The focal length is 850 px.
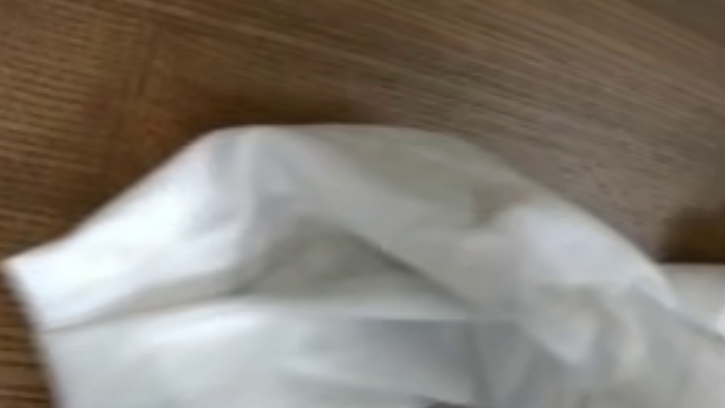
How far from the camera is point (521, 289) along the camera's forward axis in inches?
8.46

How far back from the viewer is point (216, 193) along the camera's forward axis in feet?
0.672

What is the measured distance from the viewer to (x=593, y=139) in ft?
0.890

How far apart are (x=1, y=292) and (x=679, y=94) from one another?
0.220 meters

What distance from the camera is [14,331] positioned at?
19.9 centimetres

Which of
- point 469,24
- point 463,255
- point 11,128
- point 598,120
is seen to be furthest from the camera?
point 598,120

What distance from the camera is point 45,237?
199 mm

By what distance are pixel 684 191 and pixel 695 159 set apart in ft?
0.038

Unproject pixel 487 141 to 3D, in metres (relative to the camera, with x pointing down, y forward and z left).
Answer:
(-0.019, 0.252, -0.038)

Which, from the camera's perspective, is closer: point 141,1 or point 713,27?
point 141,1

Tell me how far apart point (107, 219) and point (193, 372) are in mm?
44

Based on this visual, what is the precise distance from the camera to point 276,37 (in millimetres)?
216

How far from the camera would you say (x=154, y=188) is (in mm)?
200

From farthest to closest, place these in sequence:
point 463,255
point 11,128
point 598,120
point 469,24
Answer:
point 598,120 > point 469,24 > point 463,255 > point 11,128

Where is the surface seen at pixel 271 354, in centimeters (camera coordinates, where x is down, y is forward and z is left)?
(3.8, 21.5, 2.3)

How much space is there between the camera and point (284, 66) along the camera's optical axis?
218mm

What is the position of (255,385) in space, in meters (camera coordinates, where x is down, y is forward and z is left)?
(0.046, 0.216, 0.027)

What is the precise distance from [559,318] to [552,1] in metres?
0.099

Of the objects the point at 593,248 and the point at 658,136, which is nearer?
the point at 593,248

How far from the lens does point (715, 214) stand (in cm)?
30.5

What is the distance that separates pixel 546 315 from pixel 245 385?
0.259ft

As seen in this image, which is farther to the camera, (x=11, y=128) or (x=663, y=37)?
(x=663, y=37)

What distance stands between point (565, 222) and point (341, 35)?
0.250ft
